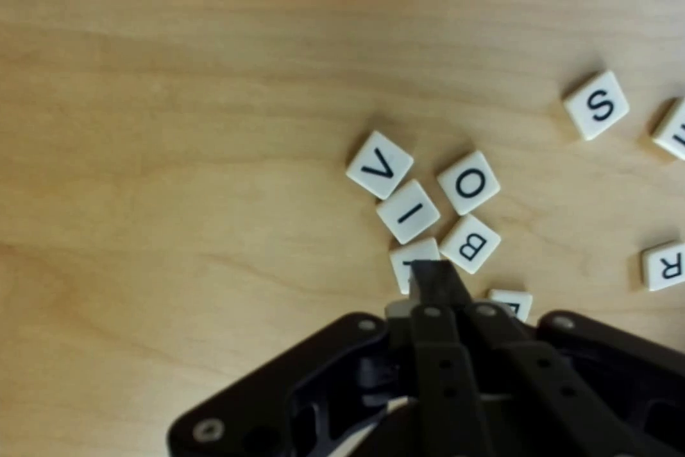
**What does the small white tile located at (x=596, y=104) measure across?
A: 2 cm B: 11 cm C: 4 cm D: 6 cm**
A

